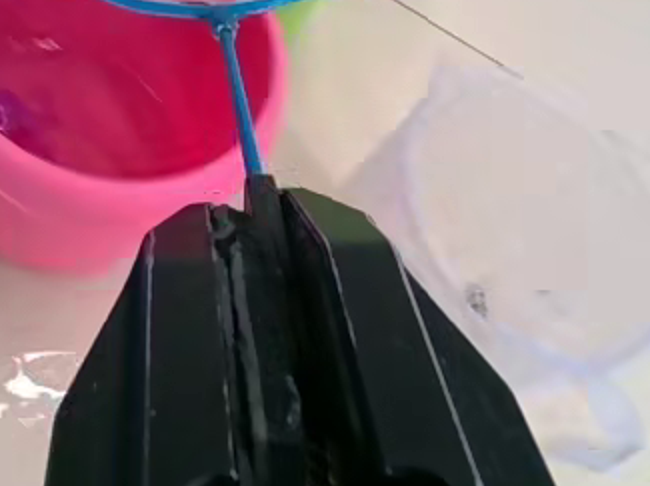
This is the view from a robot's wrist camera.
Question: Which has the larger depth value, point <227, 369> or point <45, 203>?
Answer: point <45, 203>

Question: Measure how far point <297, 345> and point <105, 189> are from each other.
Answer: 14.1 centimetres

Question: How far does the camera sit from point <97, 441>?
Answer: 6.0 centimetres

